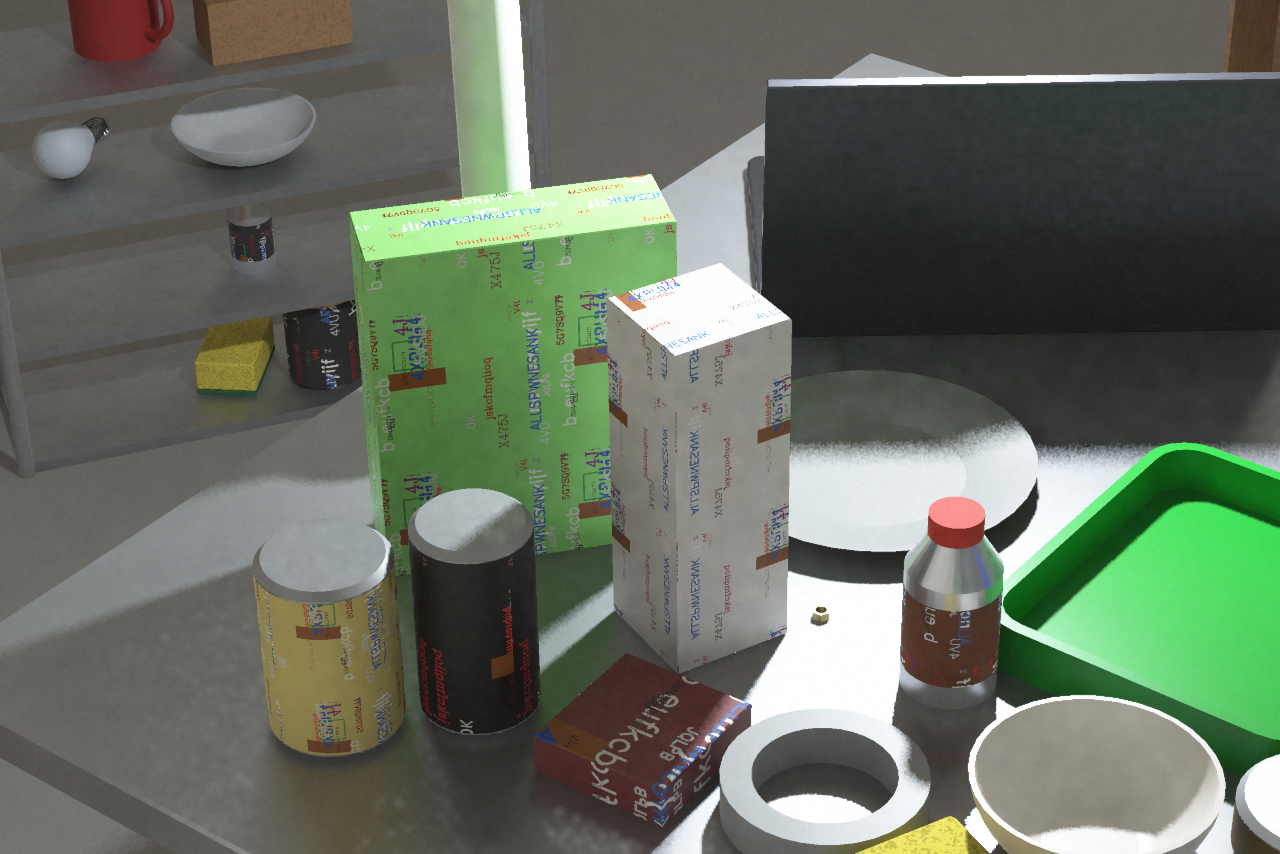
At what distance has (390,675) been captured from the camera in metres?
1.514

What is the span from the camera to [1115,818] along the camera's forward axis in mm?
1469

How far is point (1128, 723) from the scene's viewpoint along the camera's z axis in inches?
58.32

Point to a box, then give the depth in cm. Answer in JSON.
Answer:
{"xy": [699, 464], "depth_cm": 151.3}

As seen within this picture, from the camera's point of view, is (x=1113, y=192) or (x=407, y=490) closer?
(x=407, y=490)

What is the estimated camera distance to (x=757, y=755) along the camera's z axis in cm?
148.6

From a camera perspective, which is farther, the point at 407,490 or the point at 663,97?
the point at 663,97

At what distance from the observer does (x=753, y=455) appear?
1.531 m

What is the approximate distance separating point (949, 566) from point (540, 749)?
0.236 metres

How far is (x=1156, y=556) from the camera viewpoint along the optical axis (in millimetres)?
1663

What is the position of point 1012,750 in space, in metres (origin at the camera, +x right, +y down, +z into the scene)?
(0.192, 0.167, 1.477)

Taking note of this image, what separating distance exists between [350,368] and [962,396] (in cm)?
136.6

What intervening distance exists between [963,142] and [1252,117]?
0.573 feet

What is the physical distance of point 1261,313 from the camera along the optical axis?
73.45 inches

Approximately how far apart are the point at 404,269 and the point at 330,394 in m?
1.515

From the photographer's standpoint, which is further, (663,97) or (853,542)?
(663,97)

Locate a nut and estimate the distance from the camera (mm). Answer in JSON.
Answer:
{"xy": [821, 613], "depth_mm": 1618}

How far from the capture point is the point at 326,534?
150.8 cm

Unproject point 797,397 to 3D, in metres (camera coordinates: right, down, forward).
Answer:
(0.099, -0.019, 1.794)
